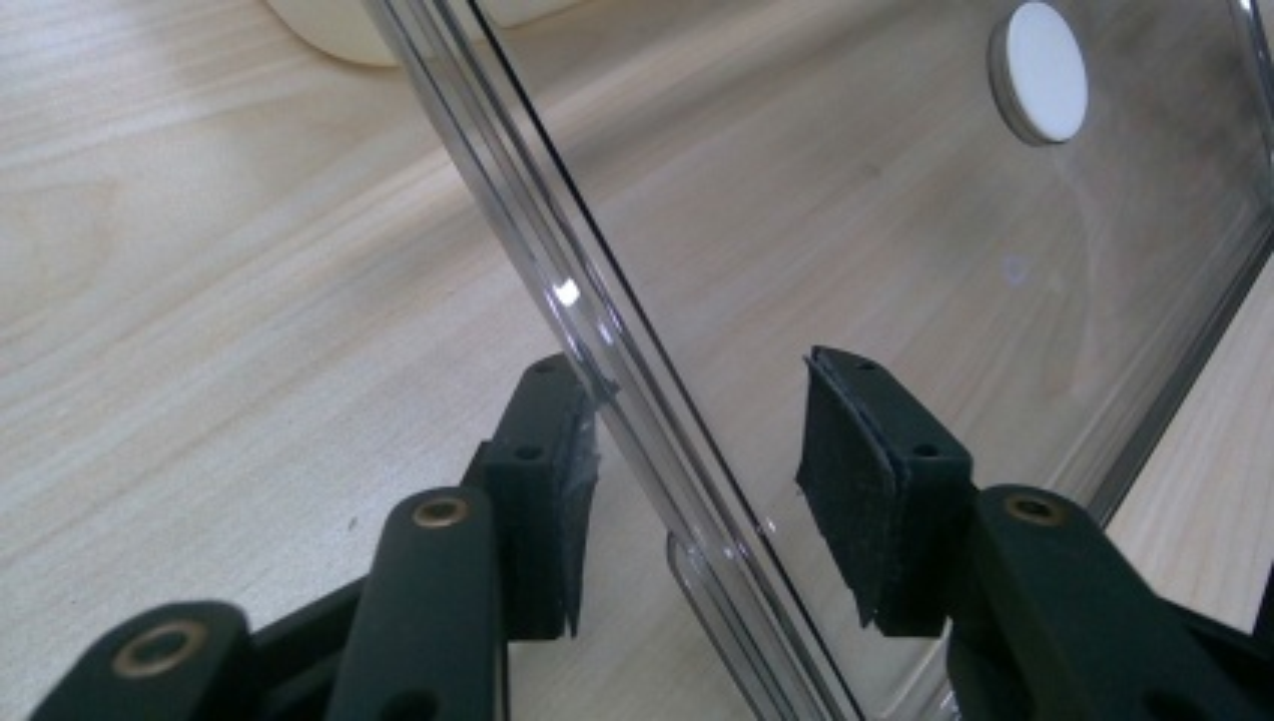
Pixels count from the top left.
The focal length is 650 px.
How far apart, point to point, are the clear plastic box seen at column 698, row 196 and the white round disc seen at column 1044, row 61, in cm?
17
